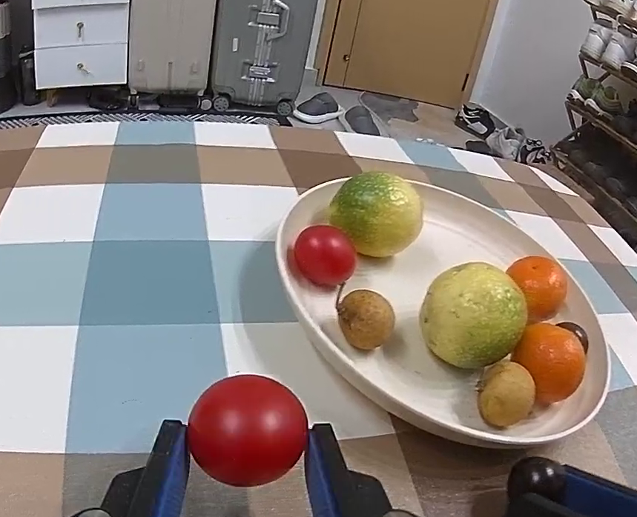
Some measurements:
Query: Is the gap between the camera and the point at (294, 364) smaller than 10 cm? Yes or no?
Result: no
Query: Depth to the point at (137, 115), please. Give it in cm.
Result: 145.6 cm
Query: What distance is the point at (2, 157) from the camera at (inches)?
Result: 11.1 in
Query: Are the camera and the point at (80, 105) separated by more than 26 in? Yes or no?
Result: yes
